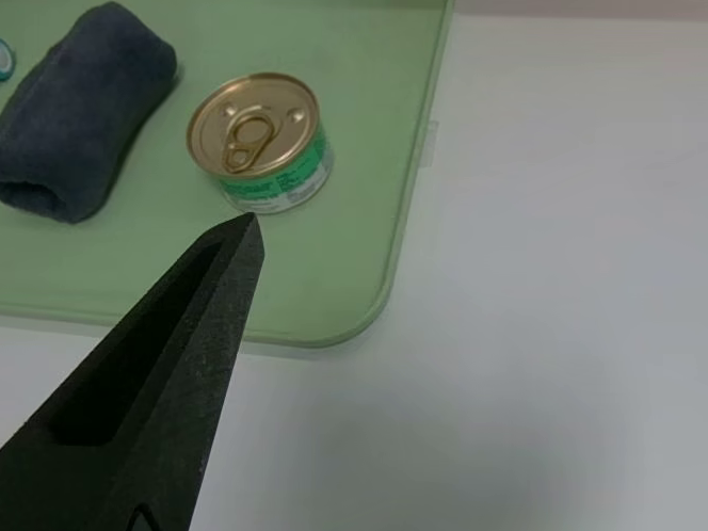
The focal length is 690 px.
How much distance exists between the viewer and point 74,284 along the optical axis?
1.206 ft

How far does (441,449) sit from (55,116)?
0.24m

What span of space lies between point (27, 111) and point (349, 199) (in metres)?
0.16

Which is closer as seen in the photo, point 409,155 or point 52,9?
point 409,155

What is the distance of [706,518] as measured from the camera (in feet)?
0.81

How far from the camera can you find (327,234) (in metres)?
0.35

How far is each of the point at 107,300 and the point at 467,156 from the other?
0.629ft

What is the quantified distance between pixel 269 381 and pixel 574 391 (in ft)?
0.44

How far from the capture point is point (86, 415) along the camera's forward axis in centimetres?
8.5

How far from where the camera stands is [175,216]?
1.228 feet

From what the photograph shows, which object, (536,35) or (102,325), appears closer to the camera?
(102,325)

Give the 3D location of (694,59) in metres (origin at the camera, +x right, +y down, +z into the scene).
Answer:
(0.186, -0.114, 0.355)

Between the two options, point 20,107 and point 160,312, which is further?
point 20,107

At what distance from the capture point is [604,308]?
0.30 m

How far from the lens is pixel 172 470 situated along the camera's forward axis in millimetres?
86

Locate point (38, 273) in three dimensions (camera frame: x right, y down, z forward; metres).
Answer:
(-0.156, 0.004, 0.375)

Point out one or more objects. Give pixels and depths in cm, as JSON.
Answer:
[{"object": "can", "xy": [260, 141], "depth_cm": 33.9}]

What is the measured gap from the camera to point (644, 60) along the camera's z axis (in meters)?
0.36
